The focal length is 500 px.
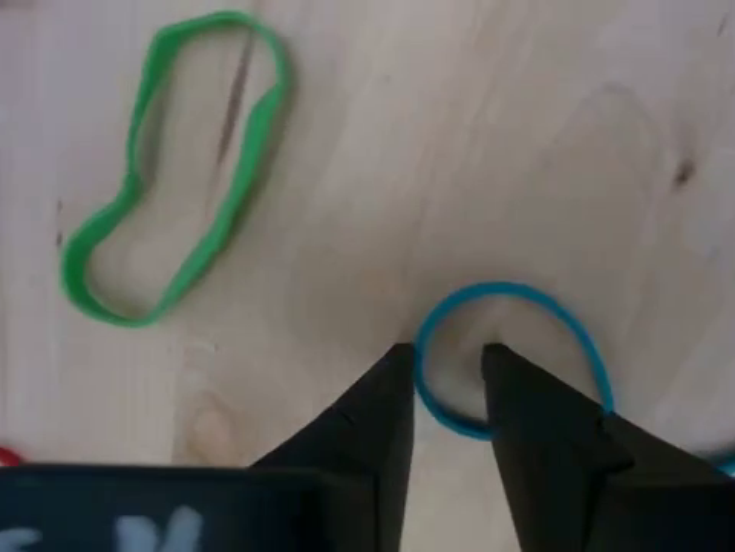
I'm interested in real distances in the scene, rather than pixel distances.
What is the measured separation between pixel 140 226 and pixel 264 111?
0.119 feet

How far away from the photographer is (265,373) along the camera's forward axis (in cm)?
10.7

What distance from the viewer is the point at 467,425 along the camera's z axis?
0.10 metres

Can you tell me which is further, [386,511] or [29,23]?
[29,23]

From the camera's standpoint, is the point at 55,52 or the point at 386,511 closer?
the point at 386,511

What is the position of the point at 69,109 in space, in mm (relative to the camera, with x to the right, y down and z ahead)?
(-59, -33, 101)

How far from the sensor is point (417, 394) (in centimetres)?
10.2

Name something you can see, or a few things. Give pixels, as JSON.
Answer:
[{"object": "blue band", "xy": [510, 289]}]

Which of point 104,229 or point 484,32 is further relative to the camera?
point 104,229

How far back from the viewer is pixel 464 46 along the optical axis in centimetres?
8.4

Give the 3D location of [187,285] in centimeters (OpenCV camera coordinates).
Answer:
(-3.8, 0.2, 10.5)

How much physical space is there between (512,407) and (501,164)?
4.3cm

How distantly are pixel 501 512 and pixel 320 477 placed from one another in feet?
0.28

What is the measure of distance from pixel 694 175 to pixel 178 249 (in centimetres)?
9.8

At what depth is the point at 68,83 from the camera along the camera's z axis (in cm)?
10.0

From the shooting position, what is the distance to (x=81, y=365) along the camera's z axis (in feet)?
0.38

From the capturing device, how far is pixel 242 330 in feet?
0.35

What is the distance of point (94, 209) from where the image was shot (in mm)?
106
